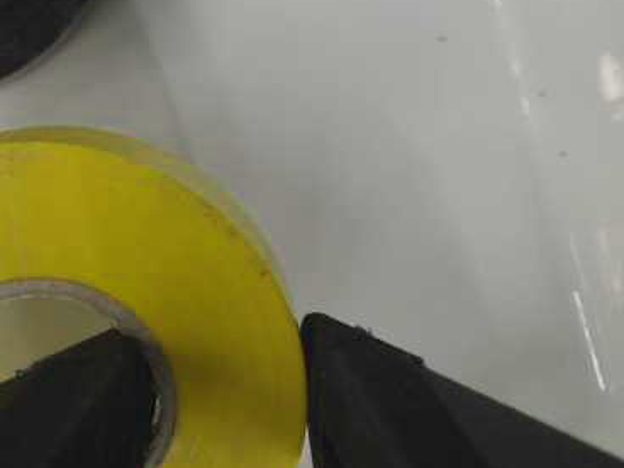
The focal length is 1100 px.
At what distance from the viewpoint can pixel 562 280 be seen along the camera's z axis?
209 millimetres

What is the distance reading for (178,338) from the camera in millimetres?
139

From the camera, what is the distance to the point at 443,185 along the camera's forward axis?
0.203 m

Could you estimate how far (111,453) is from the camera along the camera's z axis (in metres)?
0.128

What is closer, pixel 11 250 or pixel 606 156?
pixel 11 250

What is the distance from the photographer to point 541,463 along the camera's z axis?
96mm

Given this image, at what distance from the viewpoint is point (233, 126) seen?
7.64 inches

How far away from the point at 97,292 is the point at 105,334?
0.42 inches

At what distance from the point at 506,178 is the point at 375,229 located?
26 millimetres

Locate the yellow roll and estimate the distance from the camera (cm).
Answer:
(41, 251), 13.5 cm

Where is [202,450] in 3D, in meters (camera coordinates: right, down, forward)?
(-0.015, 0.029, 0.145)

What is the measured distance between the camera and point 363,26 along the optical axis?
19.7 cm

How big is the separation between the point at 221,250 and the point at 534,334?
92 millimetres

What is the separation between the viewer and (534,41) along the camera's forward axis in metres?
0.201

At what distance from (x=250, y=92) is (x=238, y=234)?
0.209 ft

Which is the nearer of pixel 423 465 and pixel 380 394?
pixel 423 465

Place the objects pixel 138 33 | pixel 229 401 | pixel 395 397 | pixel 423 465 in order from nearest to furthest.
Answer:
pixel 423 465 < pixel 395 397 < pixel 229 401 < pixel 138 33

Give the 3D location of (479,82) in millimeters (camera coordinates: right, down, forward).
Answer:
(30, -27, 203)
